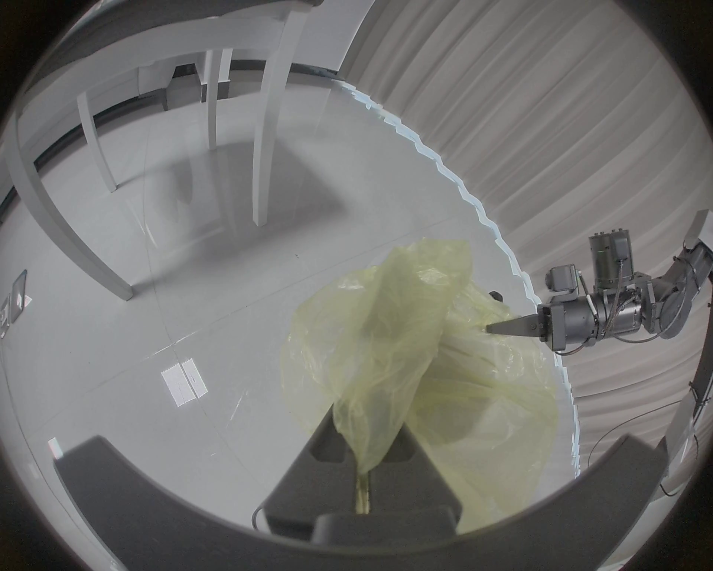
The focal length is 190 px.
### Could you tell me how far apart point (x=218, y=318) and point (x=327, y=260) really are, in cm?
roughly 26.7 cm

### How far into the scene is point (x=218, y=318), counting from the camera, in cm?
roughly 30.9 cm

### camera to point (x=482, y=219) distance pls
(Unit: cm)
roughly 103.2 cm

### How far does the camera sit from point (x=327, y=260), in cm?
roughly 45.5 cm

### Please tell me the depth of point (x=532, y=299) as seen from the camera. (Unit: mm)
roughly 967 mm

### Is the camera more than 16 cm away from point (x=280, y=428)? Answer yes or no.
yes

